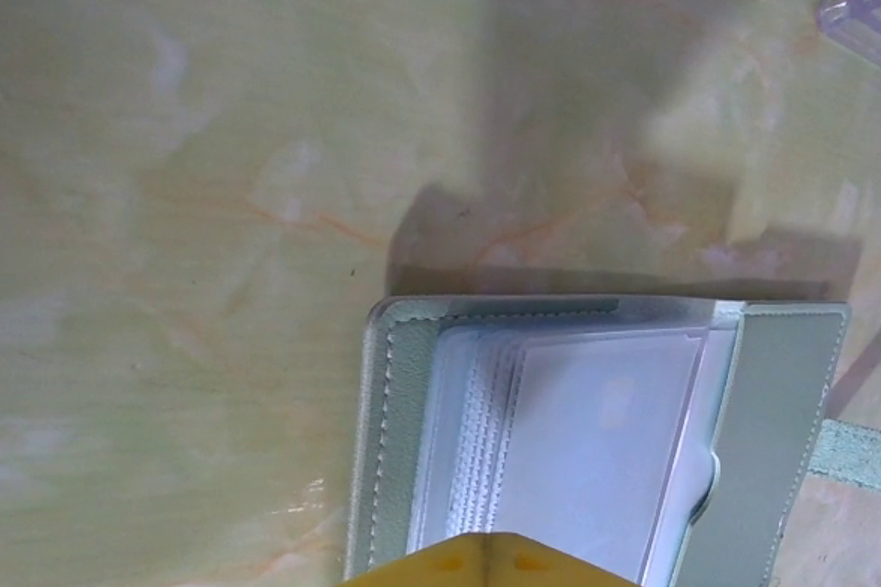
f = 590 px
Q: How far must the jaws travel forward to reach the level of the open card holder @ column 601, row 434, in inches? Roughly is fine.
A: 1 in
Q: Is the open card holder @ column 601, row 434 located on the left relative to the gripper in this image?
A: No
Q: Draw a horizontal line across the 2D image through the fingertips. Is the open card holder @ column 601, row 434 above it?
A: Yes
